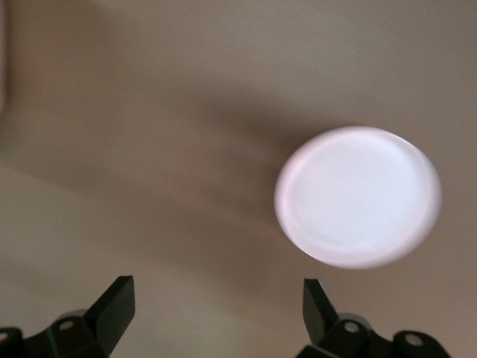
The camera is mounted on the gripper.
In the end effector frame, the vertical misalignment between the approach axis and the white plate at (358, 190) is 0.023 metres up.
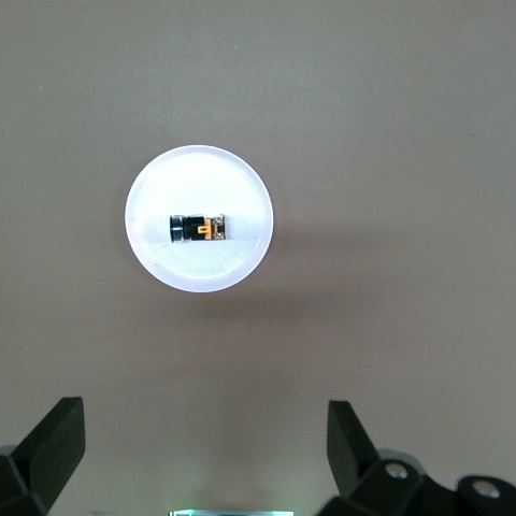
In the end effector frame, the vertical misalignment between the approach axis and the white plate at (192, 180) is 0.117 metres up.
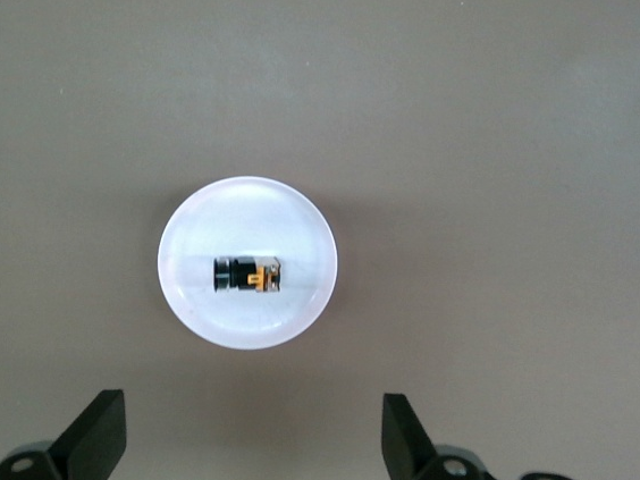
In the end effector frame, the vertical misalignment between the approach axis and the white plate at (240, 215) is 0.056 metres up.
